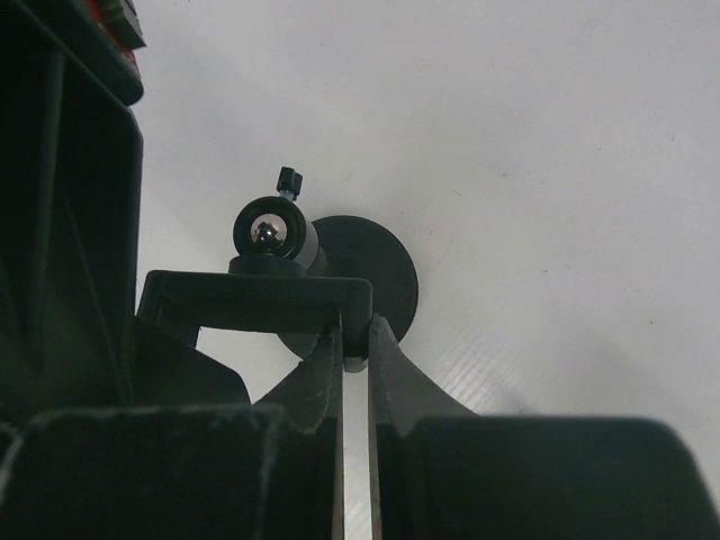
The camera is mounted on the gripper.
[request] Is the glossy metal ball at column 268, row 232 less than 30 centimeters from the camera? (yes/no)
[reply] Yes
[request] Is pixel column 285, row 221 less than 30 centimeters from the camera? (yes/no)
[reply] Yes
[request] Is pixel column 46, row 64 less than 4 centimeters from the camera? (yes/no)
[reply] No
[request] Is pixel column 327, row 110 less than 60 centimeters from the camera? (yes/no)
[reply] Yes
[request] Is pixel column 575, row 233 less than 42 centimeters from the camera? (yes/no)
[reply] Yes
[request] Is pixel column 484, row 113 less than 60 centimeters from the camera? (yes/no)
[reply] Yes
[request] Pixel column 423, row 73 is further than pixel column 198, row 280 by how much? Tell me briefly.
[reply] 20.8 centimeters, approximately.
